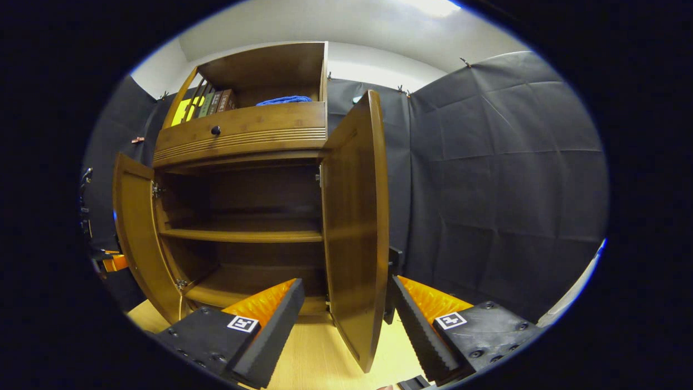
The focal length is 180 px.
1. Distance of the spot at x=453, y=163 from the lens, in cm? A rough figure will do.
83
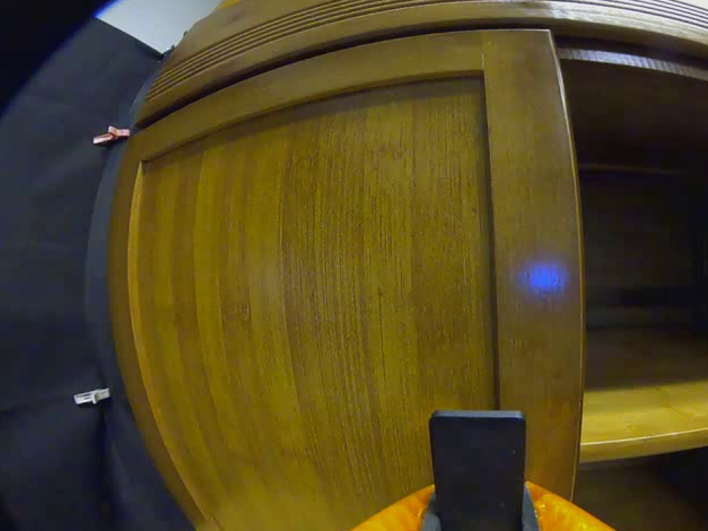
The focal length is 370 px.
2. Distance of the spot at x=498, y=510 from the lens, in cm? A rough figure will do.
9
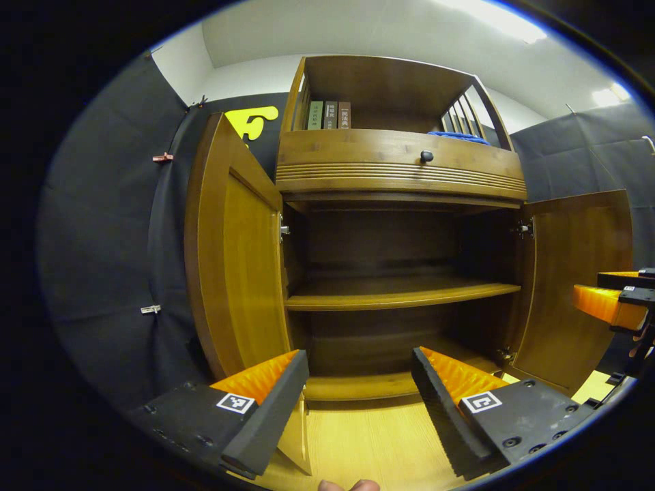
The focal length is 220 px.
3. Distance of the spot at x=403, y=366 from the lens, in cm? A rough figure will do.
52
